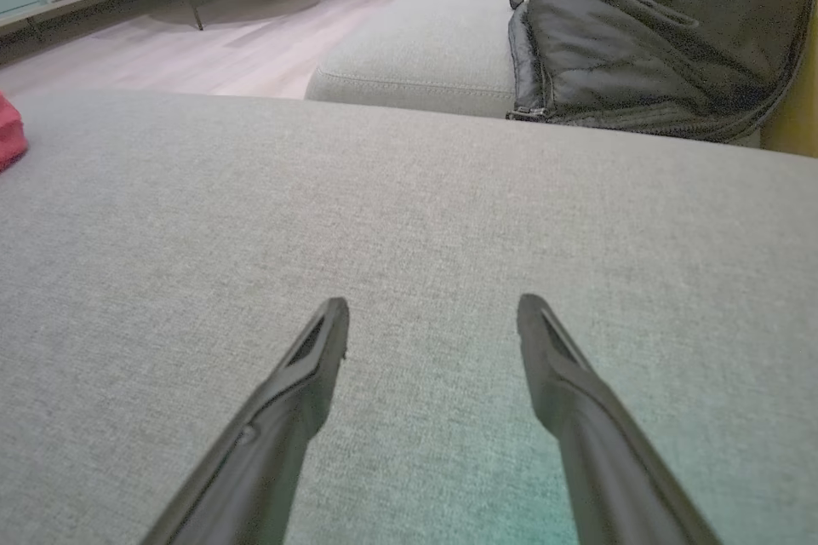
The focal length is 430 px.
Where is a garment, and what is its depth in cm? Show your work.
Location: (657, 39)
Edges: (510, 36), (805, 36)
Span in the image = 805 - 510 = 295 px
Real span ~ 28.6 cm
Distance from the camera = focal length * real span / span in the image = 430 * 28.6 / 295 = 41.7 cm
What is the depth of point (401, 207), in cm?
22.8
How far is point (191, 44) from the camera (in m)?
1.704
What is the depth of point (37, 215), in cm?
23.9
